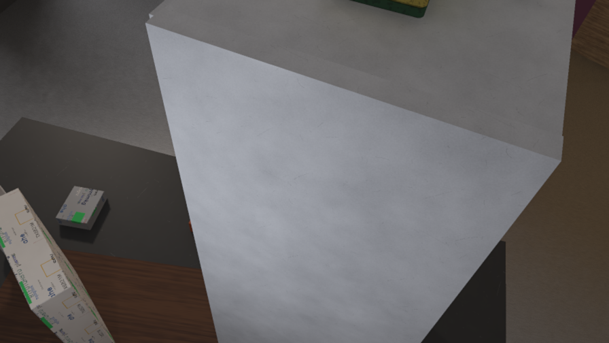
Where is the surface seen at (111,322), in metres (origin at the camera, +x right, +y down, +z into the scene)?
(-0.358, 0.281, 0.873)

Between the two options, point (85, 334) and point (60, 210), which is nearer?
point (85, 334)

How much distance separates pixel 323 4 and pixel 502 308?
0.86 m

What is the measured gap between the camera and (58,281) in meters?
0.62

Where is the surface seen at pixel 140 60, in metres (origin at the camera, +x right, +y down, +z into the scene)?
(-0.805, -0.545, 2.304)

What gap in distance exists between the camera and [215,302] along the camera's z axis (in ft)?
1.75

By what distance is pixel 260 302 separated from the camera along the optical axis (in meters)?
0.48

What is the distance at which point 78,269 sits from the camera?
0.93m

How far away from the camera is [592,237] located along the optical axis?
1.83 meters

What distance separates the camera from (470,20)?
0.28 m

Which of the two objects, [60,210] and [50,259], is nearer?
[50,259]

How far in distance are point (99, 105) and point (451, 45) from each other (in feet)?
6.90

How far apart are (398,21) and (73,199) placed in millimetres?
928

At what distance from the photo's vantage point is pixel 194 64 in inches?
10.24

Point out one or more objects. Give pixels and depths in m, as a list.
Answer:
- box (81,207): 0.992 m

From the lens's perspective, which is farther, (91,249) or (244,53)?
(91,249)

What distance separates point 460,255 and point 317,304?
0.576 feet

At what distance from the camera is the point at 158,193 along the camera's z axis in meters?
1.06
